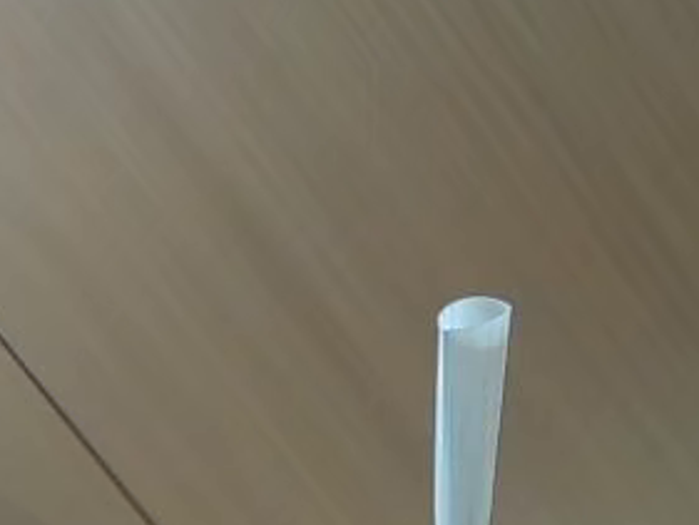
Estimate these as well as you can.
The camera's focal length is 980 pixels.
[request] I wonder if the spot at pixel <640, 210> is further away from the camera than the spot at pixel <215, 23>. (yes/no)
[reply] no
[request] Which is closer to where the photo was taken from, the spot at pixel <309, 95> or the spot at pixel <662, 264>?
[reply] The spot at pixel <662, 264>, it seems.
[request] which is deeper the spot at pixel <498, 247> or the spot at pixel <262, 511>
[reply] The spot at pixel <262, 511> is further away.
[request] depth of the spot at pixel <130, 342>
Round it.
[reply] It's about 0.57 metres away.
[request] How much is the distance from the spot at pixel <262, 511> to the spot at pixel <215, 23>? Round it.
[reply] It comes to 0.29 metres.
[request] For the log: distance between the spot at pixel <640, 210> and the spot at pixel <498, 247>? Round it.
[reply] My estimate is 0.06 metres.
